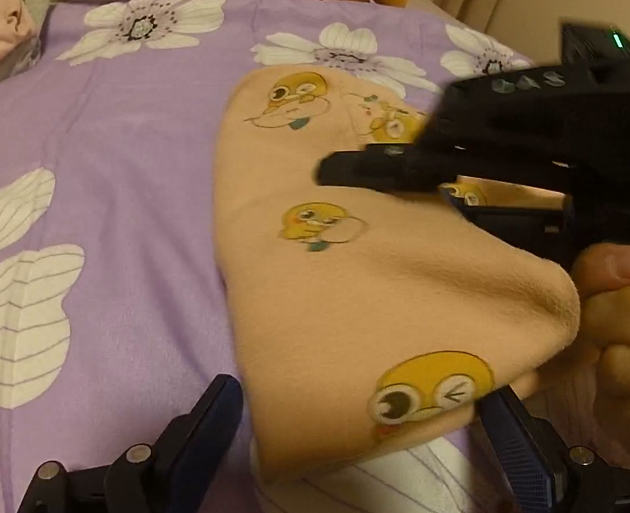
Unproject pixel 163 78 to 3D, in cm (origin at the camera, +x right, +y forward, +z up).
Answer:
(-14.9, 28.9, 17.0)

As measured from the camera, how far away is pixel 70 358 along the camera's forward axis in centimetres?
11.1

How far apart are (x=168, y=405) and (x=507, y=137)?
13.6 centimetres

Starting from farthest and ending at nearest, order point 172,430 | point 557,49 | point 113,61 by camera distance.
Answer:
point 557,49
point 113,61
point 172,430

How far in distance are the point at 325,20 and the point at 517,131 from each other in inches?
18.31

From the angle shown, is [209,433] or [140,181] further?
[140,181]

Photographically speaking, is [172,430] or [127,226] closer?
[172,430]

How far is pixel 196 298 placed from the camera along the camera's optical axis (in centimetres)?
13.5

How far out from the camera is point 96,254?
0.149 metres

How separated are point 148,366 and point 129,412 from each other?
0.019 metres

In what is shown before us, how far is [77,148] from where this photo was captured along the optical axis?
7.89 inches

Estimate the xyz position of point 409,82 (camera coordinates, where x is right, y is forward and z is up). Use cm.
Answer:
(10.8, 38.6, 21.4)

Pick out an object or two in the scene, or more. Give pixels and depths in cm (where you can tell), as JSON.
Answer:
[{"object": "purple flowered sheet", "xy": [105, 133], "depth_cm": 21.4}, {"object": "orange garment", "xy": [366, 284]}]

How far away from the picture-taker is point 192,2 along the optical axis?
0.385 meters

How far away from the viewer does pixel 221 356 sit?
12.2cm

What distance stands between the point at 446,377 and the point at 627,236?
79 millimetres

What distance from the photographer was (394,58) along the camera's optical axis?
0.446 metres

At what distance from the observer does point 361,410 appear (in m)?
0.083
